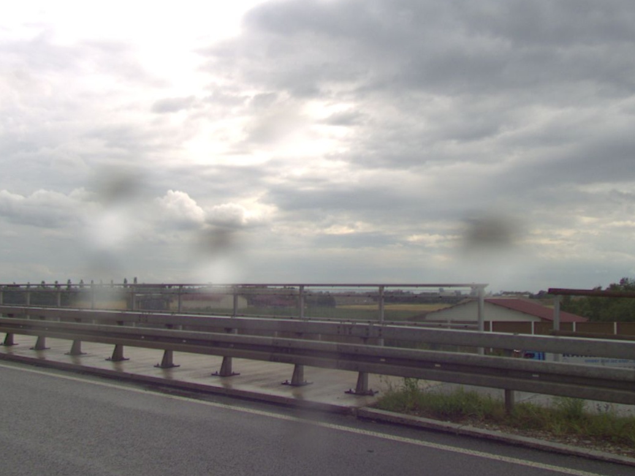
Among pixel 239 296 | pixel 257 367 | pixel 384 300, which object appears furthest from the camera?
pixel 239 296

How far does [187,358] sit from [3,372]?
3055mm

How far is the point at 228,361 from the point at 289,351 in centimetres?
131

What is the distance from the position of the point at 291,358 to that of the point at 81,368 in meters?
4.00

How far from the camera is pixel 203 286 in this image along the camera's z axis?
44.8 ft

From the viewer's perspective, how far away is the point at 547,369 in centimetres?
590

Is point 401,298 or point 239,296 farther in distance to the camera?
point 239,296

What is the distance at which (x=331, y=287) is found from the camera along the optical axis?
11659 millimetres

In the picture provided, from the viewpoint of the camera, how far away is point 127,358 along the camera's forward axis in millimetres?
10629

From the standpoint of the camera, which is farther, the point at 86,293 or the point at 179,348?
the point at 86,293

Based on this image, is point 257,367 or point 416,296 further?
point 416,296

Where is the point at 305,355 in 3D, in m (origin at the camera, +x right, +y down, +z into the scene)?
(-0.15, 1.42, 7.56)

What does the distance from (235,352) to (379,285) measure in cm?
360

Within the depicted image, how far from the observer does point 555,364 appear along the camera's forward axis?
5811 mm

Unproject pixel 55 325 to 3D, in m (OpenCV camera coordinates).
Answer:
(-4.88, 1.58, 10.97)

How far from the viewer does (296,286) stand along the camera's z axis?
12.0m

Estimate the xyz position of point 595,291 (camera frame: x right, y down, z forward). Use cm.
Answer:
(388, 75, 893)

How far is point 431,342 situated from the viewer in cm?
681

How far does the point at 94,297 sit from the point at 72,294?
1.10 metres

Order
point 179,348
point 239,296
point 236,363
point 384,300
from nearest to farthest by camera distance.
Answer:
1. point 179,348
2. point 236,363
3. point 384,300
4. point 239,296

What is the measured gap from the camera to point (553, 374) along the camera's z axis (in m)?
5.90

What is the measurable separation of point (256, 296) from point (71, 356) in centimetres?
383

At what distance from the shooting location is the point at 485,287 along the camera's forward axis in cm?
987
